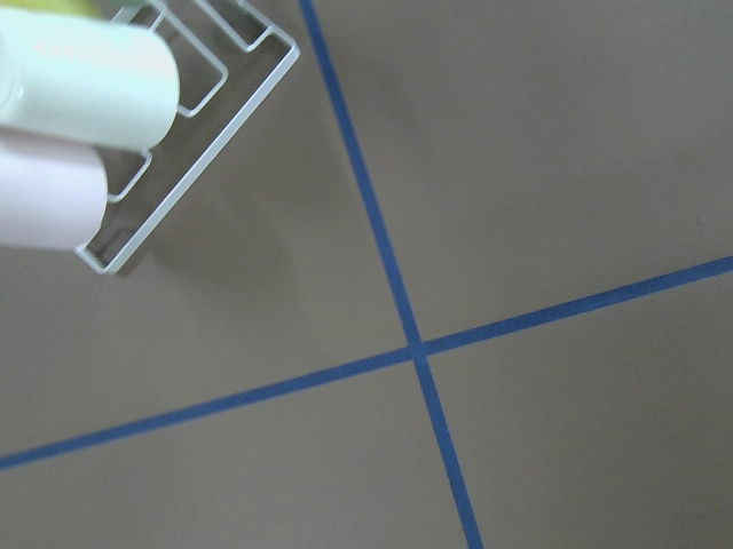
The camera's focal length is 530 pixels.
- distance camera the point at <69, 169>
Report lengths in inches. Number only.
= 11.3
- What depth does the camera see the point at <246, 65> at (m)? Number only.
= 0.388
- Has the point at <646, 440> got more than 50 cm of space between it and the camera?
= no
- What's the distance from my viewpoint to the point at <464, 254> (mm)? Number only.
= 364
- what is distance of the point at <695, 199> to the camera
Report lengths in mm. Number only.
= 346
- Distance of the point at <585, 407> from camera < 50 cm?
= yes
